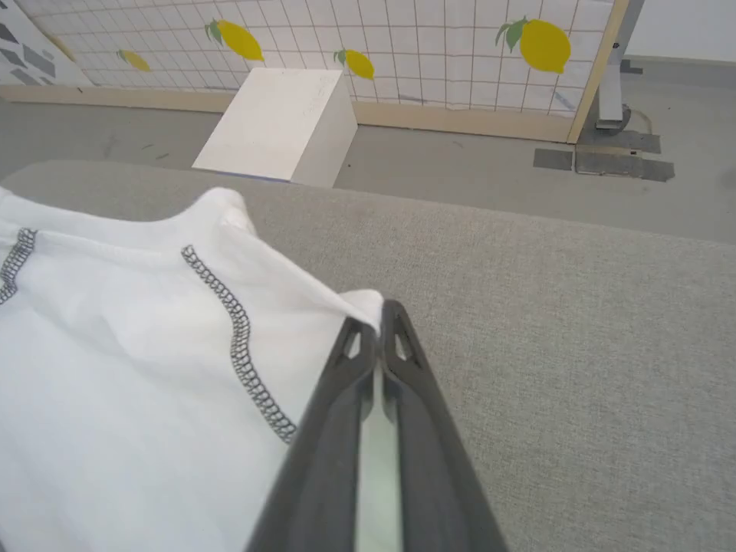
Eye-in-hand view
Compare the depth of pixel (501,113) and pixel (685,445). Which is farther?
Pixel (501,113).
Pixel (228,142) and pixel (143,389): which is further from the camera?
Pixel (228,142).
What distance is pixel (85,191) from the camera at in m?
0.417 metres.
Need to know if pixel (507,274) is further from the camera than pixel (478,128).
No.
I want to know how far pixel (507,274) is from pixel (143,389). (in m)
0.238 metres.
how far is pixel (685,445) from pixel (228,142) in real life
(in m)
0.775 metres.
